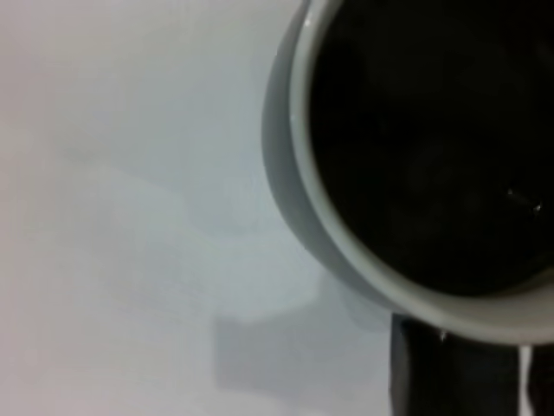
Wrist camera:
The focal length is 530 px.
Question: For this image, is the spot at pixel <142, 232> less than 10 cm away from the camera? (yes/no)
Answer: no

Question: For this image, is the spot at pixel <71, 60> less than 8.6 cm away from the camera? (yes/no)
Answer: no

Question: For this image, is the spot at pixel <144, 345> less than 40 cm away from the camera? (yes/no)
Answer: yes

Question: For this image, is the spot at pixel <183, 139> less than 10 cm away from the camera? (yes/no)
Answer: no

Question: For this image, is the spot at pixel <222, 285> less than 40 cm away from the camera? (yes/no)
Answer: yes

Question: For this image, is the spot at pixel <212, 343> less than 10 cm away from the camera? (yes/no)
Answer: no

